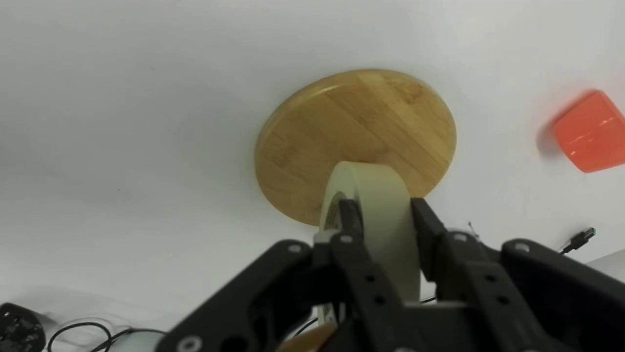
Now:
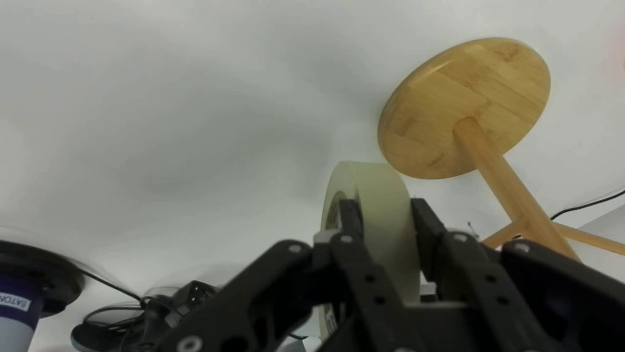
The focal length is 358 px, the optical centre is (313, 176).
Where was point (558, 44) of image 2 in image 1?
[468, 99]
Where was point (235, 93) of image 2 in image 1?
[47, 62]
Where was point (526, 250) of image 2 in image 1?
on the gripper
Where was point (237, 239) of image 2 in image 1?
[67, 259]
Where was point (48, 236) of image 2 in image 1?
out of view
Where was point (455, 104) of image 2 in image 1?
[346, 141]
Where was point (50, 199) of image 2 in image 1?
out of view
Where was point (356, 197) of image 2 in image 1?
on the gripper
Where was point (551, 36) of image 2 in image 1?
[462, 88]
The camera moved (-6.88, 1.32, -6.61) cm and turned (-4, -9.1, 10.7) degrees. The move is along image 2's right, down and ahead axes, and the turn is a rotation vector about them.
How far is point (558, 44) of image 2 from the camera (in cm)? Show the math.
Match in image 1: (468, 99)
Lens distortion: small
Without the rotation = (468, 99) rotated by (4, 9.1, -10.7) degrees = (523, 28)
Shift in x = 523 - 558 = -35 px
Pixels from centre = 523 - 313 = 210 px
Depth = (focal length · move right - pixels from centre · move ahead) / shift = (358 · (-6.88) - 210 · (-6.61)) / (-35) = (-2463.04 - (-1388.1)) / (-35) = -1074.94 / (-35) = 30.7 cm
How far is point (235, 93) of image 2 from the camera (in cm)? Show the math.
Match in image 1: (47, 62)
Lens distortion: small
Without the rotation = (47, 62) rotated by (4, 9.1, -10.7) degrees = (106, 90)
Shift in x = 106 - 235 = -129 px
Pixels from centre = 106 - 313 = -207 px
Depth = (focal length · move right - pixels from centre · move ahead) / shift = (358 · (-6.88) - (-207) · (-6.61)) / (-129) = (-2463.04 - 1368.27) / (-129) = -3831.31 / (-129) = 29.7 cm
